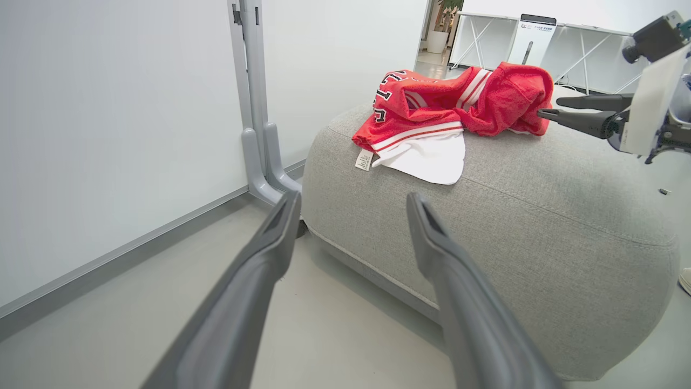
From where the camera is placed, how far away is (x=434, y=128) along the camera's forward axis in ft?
1.24

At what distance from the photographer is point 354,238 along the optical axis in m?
0.46

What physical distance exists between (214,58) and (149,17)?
4.89 inches

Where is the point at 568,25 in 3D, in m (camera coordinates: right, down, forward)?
(1.831, -1.332, 2.072)

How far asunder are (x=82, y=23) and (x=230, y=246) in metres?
0.46

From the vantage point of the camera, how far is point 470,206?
0.34 meters

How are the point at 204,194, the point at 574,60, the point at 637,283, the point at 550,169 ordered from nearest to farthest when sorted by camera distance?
1. the point at 637,283
2. the point at 550,169
3. the point at 204,194
4. the point at 574,60

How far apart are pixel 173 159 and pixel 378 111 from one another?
407 mm

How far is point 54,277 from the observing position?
41.2cm

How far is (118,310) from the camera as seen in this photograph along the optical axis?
45.2 cm

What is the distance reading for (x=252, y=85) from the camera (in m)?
0.60

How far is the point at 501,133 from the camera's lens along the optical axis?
392 millimetres

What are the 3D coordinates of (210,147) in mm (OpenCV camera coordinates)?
(-294, -85, 572)

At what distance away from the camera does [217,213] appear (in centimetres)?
69.5

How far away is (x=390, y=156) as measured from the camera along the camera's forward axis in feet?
1.24

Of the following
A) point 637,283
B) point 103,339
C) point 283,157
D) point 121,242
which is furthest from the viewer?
point 283,157

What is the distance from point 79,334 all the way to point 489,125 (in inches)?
28.53

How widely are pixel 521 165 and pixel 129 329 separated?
2.154 feet

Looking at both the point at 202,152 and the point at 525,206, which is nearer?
the point at 525,206

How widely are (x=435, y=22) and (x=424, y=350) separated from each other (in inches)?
170.49

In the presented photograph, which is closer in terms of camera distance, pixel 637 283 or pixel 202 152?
pixel 637 283

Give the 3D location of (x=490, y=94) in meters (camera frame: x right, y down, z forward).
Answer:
(0.197, -0.125, 0.356)

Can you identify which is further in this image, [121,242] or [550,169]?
[121,242]
